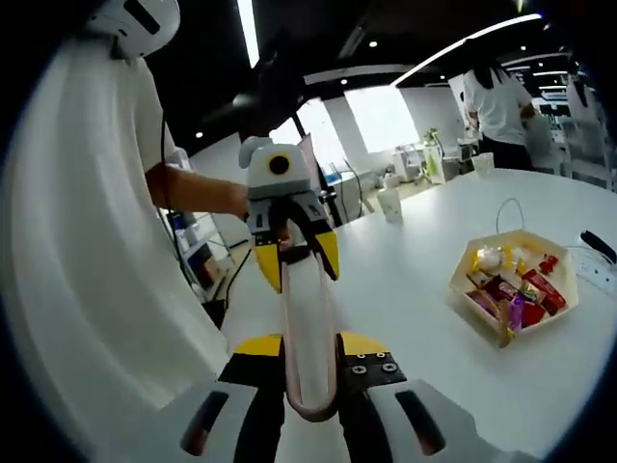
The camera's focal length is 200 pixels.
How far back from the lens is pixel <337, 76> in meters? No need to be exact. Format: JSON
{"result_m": 3.2}
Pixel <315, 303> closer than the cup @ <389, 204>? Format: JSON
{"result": true}
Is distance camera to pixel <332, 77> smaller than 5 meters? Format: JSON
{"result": true}
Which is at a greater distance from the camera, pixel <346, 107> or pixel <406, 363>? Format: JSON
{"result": "pixel <346, 107>"}
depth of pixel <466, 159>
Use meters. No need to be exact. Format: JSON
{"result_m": 2.5}
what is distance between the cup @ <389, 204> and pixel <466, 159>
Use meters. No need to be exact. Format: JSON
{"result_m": 3.3}
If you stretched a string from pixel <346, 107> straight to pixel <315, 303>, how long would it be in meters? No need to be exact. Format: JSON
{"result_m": 5.1}
